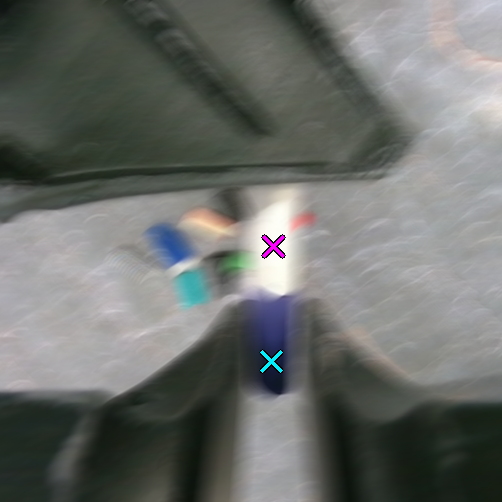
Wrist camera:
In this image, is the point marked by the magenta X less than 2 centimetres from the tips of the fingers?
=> no
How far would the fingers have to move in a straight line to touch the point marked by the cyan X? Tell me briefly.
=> My estimate: 3.2 centimetres.
